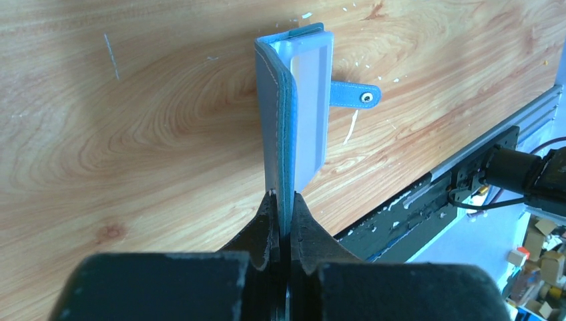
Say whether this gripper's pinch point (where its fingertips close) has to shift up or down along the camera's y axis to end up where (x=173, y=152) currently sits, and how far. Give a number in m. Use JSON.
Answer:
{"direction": "up", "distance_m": 0.024}

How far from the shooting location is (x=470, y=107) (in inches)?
15.56

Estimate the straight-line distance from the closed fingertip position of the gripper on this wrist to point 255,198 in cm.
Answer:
8.9

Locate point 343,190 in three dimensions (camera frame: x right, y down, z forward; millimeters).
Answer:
(56, 28, 293)

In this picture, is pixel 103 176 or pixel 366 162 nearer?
pixel 103 176

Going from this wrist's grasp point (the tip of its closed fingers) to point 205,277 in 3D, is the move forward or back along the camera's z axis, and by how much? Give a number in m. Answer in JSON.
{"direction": "back", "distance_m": 0.118}

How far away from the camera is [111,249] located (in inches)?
7.15

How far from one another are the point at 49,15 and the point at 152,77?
5.0 centimetres

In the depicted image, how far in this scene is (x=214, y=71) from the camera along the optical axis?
185 millimetres

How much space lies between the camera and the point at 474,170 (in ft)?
1.456

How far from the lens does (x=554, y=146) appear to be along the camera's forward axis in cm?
65.6

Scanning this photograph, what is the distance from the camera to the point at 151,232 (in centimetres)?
19.3

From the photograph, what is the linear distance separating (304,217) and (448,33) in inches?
12.36

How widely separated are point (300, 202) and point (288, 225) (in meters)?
0.030

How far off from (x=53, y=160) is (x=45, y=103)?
0.030 m

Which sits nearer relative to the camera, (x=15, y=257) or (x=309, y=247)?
(x=309, y=247)

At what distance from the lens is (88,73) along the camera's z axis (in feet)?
0.486

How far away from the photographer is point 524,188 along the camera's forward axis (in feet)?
1.355

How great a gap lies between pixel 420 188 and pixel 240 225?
0.263 m

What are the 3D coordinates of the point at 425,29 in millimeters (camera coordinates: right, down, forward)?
(139, -135, 290)

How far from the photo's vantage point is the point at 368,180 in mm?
312

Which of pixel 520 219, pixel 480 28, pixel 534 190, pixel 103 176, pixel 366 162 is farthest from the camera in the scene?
pixel 520 219

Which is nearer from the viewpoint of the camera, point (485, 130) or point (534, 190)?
point (534, 190)

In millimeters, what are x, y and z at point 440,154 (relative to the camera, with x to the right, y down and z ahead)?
(204, -11, 385)

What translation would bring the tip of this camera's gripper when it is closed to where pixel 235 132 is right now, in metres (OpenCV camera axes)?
(-0.036, -0.040, 0.057)

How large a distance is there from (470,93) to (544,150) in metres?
0.432

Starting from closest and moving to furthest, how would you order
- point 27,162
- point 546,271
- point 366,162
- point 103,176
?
point 27,162
point 103,176
point 366,162
point 546,271
